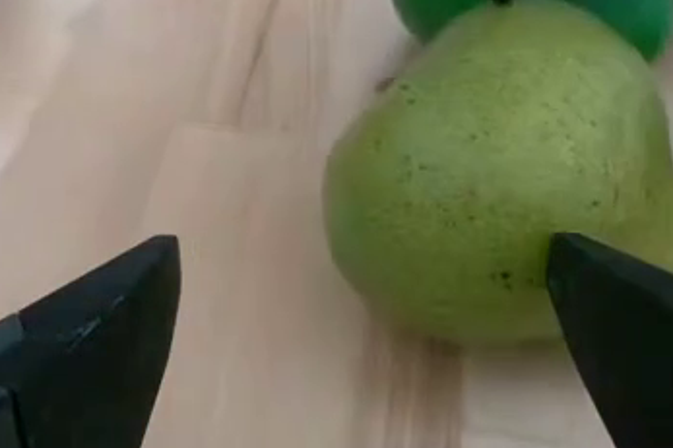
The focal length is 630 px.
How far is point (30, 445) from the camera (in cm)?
6.0
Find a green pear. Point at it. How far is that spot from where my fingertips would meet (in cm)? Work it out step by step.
Where the fingertips would meet: at (364, 258), depth ~ 10.9 cm
Green pear: at (505, 150), depth ~ 11.9 cm
Ahead = object depth - fingertip depth = 11.9 - 10.9 = 1.0 cm
Right of the fingertips ~ 2.8 cm
Down from the fingertips ~ -1.9 cm
Total distance = sqrt(ahead**2 + right**2 + down**2) = sqrt(1.0**2 + 2.8**2 + (-1.9)**2) = 3.5 cm
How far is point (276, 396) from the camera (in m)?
0.152
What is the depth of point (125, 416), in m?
0.082
